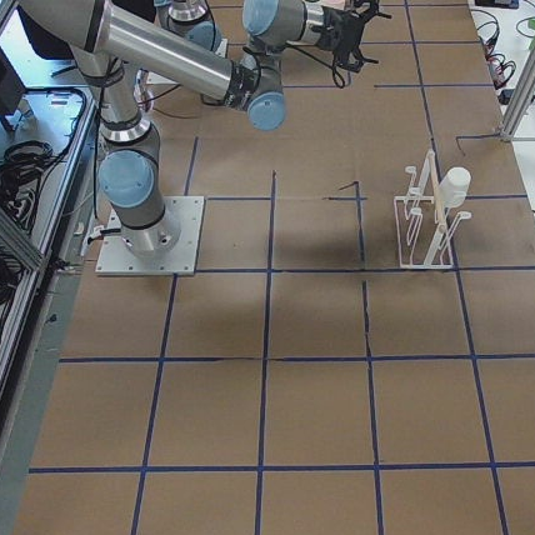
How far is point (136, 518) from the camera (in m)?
0.901
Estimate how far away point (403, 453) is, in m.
0.955
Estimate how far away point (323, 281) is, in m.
1.166
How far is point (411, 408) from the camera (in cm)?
100.3
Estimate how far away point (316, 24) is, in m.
0.922
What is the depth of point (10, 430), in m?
1.784
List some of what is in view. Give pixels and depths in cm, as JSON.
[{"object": "white ikea cup", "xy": [455, 185], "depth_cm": 111.6}, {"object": "white wire cup rack", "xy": [425, 230], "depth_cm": 123.0}]
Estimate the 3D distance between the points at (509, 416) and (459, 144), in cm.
82.4
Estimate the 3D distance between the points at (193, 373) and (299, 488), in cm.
34.5
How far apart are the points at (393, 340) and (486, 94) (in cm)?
95.2
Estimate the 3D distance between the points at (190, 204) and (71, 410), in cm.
59.7
